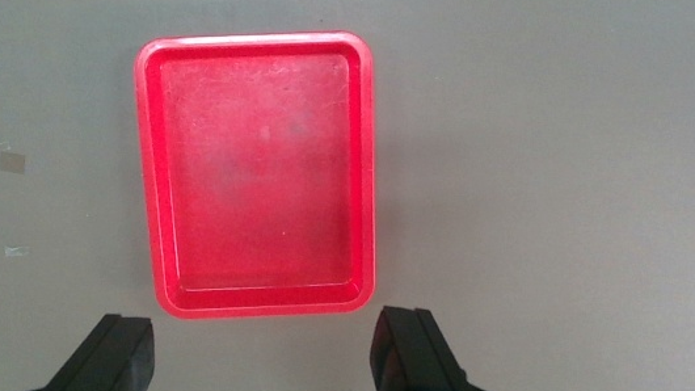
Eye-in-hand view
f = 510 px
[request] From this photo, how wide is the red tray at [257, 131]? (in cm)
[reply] 26.3
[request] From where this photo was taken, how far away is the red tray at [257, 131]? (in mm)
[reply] 602
